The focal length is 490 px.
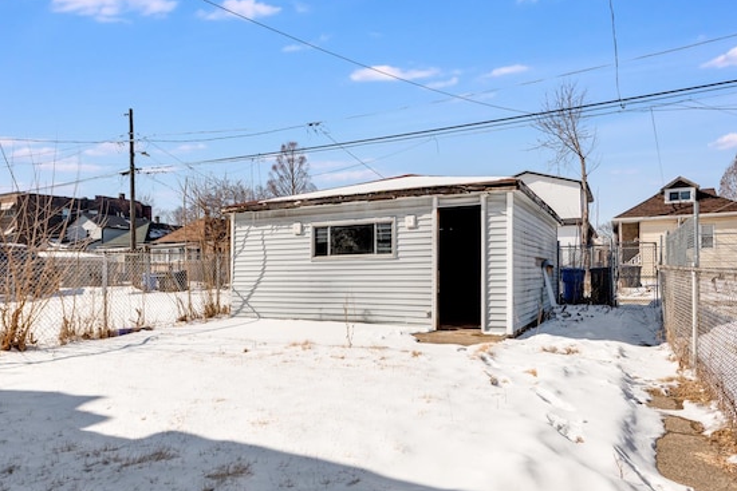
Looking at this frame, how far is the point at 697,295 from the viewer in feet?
18.7

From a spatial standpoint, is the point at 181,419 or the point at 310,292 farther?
the point at 310,292

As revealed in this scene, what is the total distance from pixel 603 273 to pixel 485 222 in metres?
7.76

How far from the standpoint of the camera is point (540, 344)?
7.79 meters

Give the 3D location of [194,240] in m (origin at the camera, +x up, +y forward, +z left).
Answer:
(0.24, 23.09, 8.04)

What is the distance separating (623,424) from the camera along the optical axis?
4.07 meters

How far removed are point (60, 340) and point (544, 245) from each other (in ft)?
33.9

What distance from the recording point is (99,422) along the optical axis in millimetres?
3900

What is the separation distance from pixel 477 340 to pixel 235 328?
478 cm

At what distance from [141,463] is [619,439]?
132 inches

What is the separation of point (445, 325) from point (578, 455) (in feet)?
21.5

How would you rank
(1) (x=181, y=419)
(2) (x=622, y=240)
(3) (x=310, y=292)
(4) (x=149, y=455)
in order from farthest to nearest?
(2) (x=622, y=240) → (3) (x=310, y=292) → (1) (x=181, y=419) → (4) (x=149, y=455)

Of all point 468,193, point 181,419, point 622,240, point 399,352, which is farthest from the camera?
point 622,240

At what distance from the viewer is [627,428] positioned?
4.01 metres

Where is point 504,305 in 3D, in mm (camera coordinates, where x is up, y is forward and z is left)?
(-1073, 8629, -2419)

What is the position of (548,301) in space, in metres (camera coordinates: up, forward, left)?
(-1.43, 12.31, -4.59)

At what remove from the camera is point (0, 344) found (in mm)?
7214

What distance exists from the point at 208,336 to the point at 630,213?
91.4 feet

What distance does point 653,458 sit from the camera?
358 centimetres

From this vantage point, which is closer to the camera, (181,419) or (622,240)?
(181,419)

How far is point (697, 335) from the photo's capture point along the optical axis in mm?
5797

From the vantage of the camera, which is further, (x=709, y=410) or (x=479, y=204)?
(x=479, y=204)

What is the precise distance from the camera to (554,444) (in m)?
3.31
